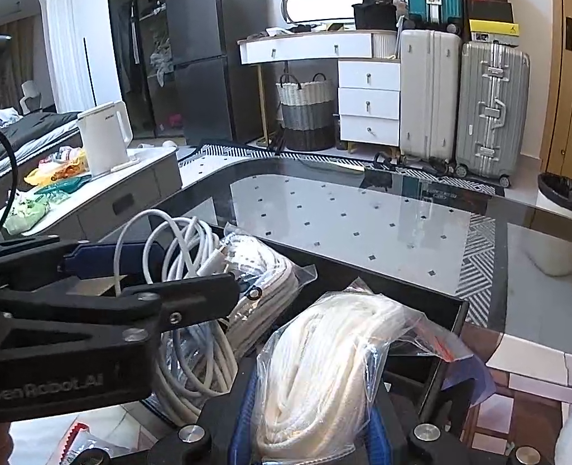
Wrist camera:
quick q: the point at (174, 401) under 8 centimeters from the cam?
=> no
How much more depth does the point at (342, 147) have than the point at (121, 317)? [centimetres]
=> 194.8 centimeters
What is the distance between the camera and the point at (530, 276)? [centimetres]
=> 27.6 centimeters
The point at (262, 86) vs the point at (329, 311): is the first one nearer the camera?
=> no
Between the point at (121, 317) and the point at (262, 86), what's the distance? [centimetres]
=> 233.7 centimeters
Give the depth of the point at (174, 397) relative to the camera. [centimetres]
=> 12.3 centimeters
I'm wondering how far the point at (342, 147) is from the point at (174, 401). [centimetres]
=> 204.7 centimeters
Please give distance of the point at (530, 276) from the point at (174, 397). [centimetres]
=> 32.8 centimeters
